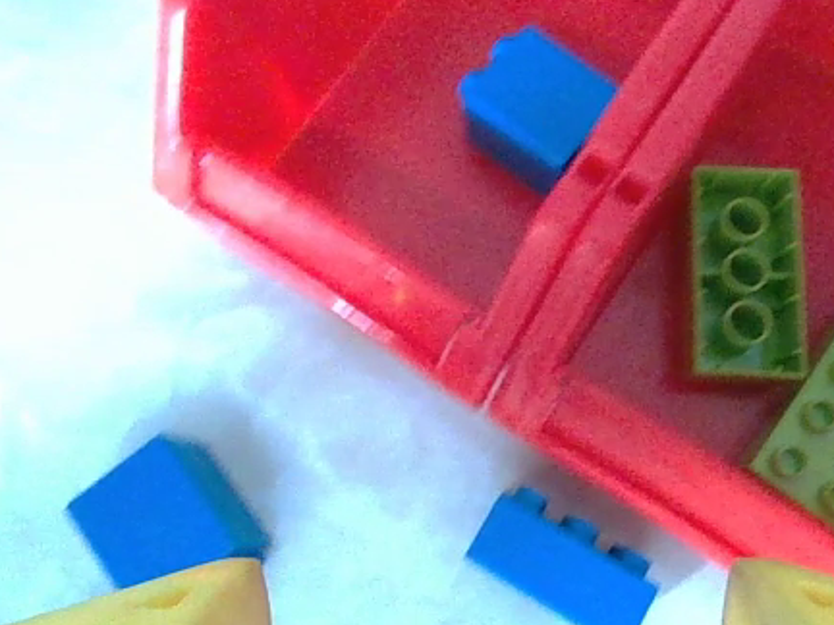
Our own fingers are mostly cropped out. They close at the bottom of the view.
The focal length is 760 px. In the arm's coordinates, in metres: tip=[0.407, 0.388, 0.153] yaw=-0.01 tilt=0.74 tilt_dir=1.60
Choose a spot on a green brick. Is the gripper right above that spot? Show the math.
Green brick: at (833, 446)
Spot straight below the gripper: (509, 566)
Offset right in the picture ≈ 0.091 m
Offset up in the picture ≈ 0.031 m
Picture right, in the arm's axes = (cos(yaw), sin(yaw)) = (cos(-0.01), sin(-0.01)) = (1.000, -0.010)
Picture up, in the arm's axes = (-sin(yaw), cos(yaw)) = (0.010, 1.000)
Move = offset right × picture right + offset up × picture up = 0.091 × (1.000, -0.010) + 0.031 × (0.010, 1.000) = (0.091, 0.030) m
New position = tip + move = (0.407, 0.388) + (0.091, 0.030) = (0.498, 0.418) m
Distance to move = √(0.091² + 0.030²) = 0.096 m
Lined up (within 0.02 m)? 0.096 ≥ 0.02, so no
